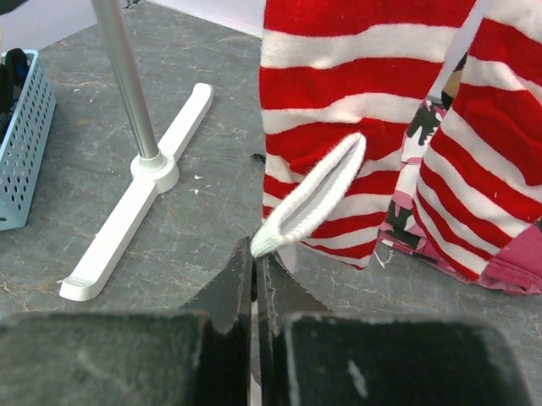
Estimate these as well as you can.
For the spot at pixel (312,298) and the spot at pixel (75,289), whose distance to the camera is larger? the spot at pixel (75,289)
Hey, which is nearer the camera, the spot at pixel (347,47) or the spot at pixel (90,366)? the spot at pixel (90,366)
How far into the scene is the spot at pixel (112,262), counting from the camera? 38.3 centimetres
